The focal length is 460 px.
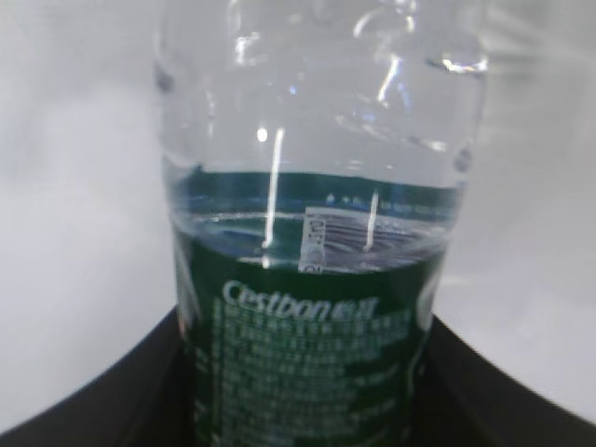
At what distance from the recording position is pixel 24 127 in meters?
0.150

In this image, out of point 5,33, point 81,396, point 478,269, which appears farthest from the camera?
point 478,269

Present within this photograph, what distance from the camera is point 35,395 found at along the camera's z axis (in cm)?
18.9

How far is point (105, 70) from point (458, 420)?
13.5 centimetres

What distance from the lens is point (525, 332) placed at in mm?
182

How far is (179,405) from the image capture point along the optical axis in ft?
0.286

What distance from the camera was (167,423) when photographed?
0.079 metres

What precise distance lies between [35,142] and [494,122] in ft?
0.496

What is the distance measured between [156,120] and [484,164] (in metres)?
0.111

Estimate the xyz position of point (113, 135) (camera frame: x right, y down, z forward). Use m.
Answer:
(-0.061, -0.023, 0.151)

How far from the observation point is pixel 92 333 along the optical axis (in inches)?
7.04

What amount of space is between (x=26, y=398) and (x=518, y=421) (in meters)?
0.196

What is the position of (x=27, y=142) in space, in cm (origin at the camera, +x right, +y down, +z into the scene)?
(-9.0, -2.1, 15.2)

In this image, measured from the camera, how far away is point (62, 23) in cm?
13.9

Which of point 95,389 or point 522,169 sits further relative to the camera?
point 522,169

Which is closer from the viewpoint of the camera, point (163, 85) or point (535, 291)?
point (163, 85)

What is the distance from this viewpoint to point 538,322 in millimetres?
181

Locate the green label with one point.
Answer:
[312, 358]
